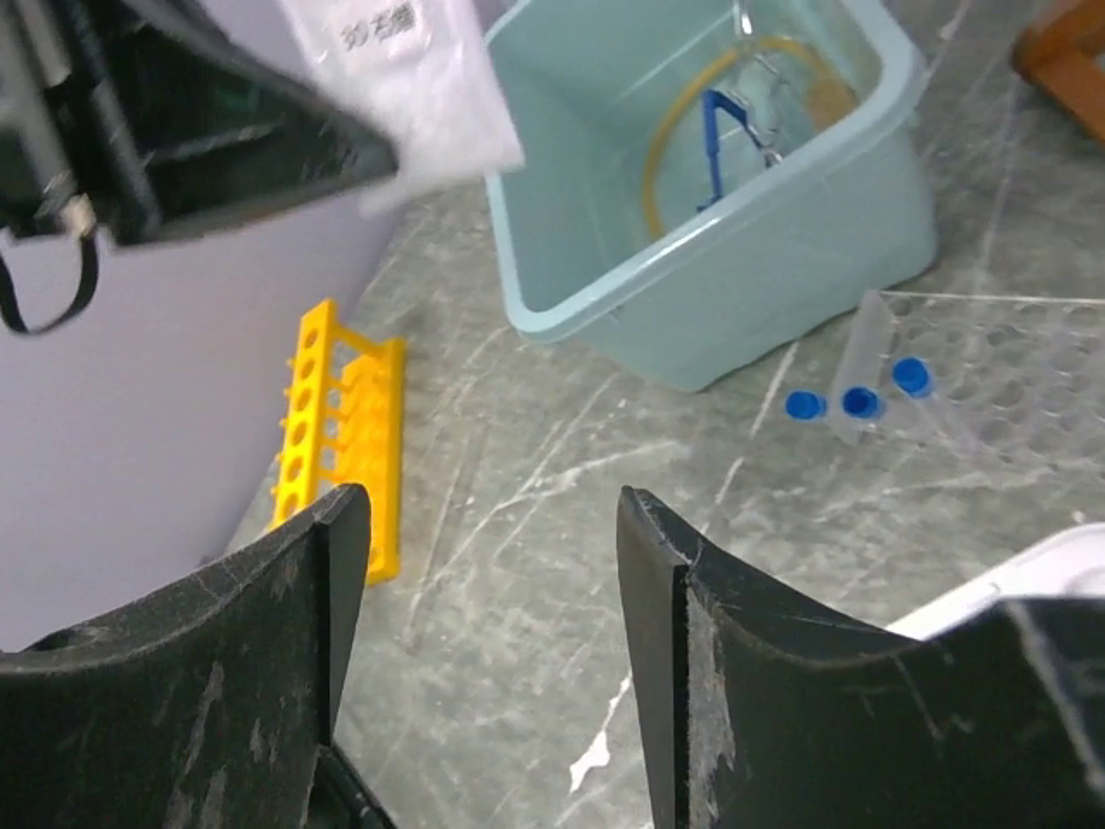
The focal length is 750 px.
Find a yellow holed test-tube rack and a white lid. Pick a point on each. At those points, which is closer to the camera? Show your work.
Yellow holed test-tube rack: at (353, 427), depth ≈ 69.4 cm
White lid: at (1104, 560), depth ≈ 29.7 cm
Comparison: 29.7 < 69.4
Closer: white lid
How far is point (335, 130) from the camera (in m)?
0.241
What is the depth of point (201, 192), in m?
0.246
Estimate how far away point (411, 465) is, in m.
0.638
